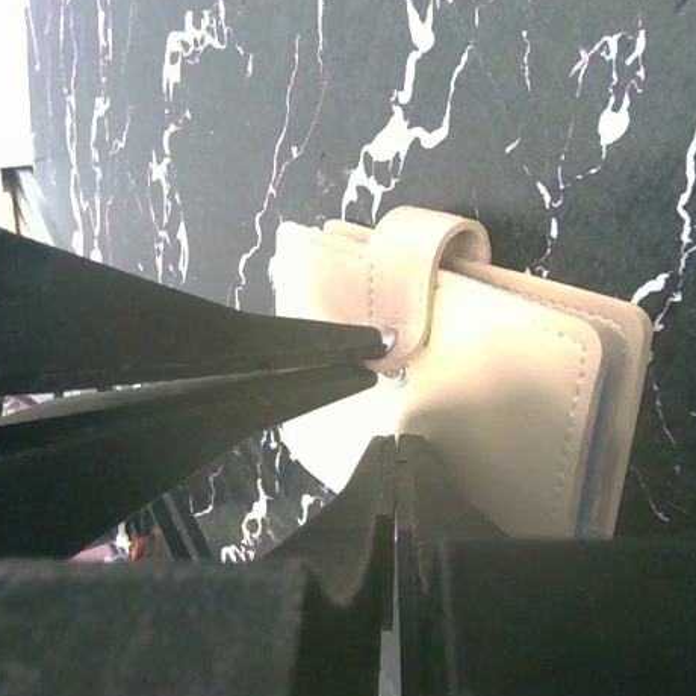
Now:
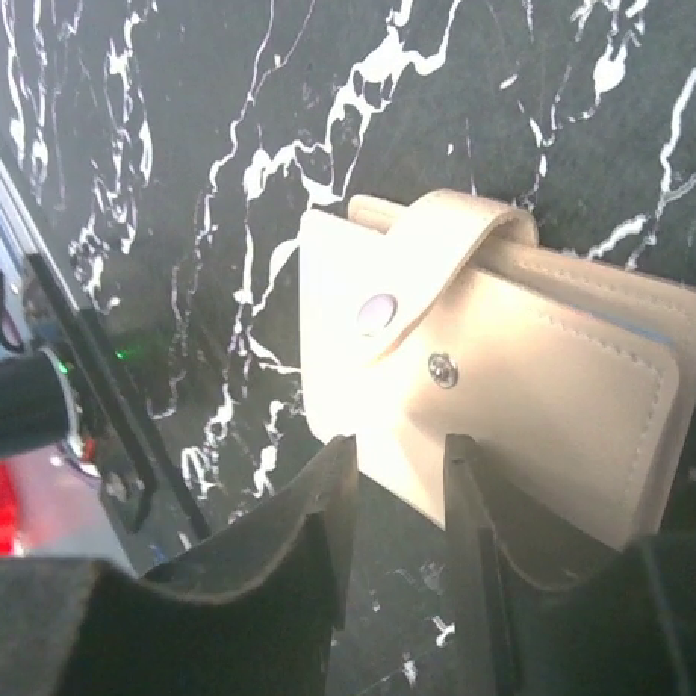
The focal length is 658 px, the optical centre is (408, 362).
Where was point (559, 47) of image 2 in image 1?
[559, 105]
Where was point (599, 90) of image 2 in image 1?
[605, 142]
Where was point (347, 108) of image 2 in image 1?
[359, 189]
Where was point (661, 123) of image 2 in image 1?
[675, 169]
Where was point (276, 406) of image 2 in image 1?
[306, 500]
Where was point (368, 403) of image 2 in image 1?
hidden
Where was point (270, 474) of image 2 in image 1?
hidden
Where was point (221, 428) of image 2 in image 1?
[256, 525]
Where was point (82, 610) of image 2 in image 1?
on the gripper
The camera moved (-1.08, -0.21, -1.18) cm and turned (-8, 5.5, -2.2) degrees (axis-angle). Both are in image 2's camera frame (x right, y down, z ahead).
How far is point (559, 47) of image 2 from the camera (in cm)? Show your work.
Same point in image 1: (559, 105)
Lens distortion: small
With the camera's turn undone = (559, 105) rotated by (8, -5.5, 2.2) degrees = (513, 4)
Disparity in x = 513 - 559 = -46 px
Pixels from centre = 513 - 408 = 105 px
Depth = (focal length * move right - pixels from centre * move ahead) / disparity = (658 * (-1.08) - 105 * (-1.18)) / (-46) = (-710.64 - (-123.9)) / (-46) = -586.74 / (-46) = 12.8 cm
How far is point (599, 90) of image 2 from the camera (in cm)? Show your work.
Same point in image 1: (605, 142)
Lens distortion: small
With the camera's turn undone = (605, 142) rotated by (8, -5.5, 2.2) degrees = (557, 48)
Disparity in x = 557 - 599 = -42 px
Pixels from centre = 557 - 408 = 149 px
Depth = (focal length * move right - pixels from centre * move ahead) / disparity = (658 * (-1.08) - 149 * (-1.18)) / (-42) = (-710.64 - (-175.82)) / (-42) = -534.82 / (-42) = 12.7 cm
